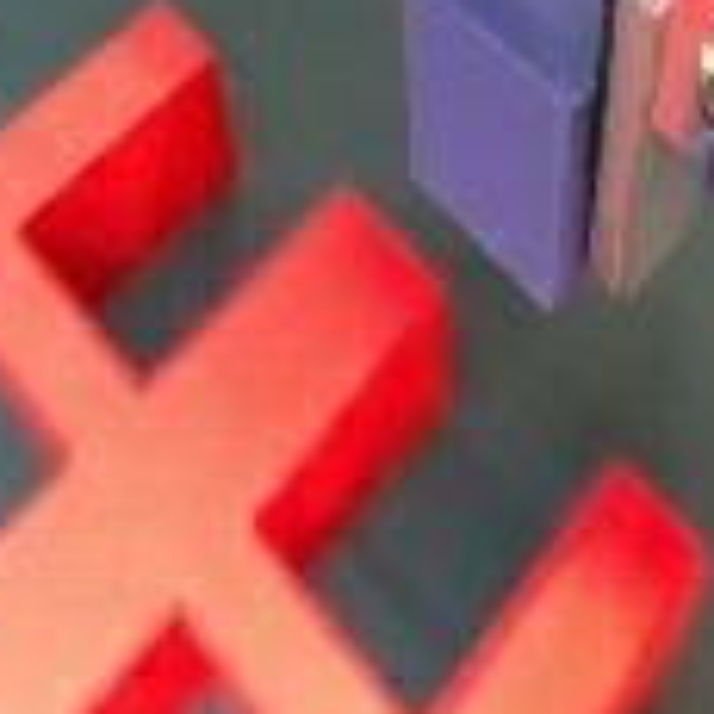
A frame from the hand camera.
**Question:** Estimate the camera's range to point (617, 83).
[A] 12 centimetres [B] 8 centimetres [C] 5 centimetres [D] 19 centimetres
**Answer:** A

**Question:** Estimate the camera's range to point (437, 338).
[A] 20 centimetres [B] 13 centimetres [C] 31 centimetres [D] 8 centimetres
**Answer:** A

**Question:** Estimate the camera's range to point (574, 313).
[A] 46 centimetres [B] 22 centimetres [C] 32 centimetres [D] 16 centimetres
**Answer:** B

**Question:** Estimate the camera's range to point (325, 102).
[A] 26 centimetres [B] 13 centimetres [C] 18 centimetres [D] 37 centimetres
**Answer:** A

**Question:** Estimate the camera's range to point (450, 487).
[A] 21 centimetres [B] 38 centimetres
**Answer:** A

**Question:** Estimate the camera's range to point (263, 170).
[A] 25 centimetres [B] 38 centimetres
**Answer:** A

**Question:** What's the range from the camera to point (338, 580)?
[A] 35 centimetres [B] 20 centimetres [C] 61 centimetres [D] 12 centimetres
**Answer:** B

